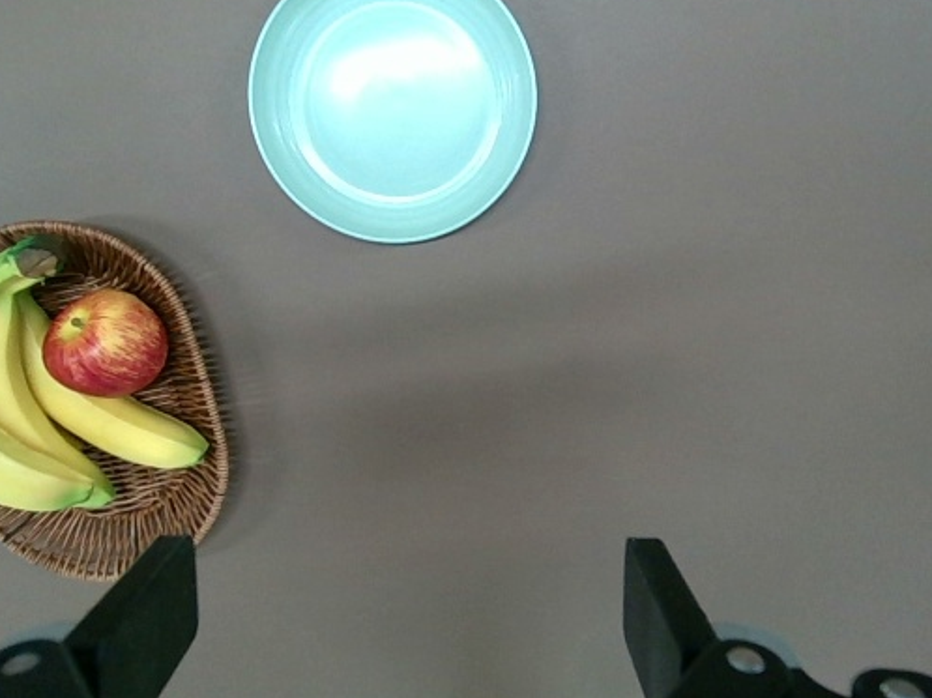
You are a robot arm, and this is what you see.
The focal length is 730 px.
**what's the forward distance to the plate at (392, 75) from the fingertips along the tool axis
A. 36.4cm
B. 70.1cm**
A

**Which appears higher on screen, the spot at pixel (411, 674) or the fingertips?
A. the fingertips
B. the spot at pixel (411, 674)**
A

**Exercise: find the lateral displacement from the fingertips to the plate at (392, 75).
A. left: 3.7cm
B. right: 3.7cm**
A

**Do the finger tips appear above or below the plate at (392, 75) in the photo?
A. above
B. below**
B

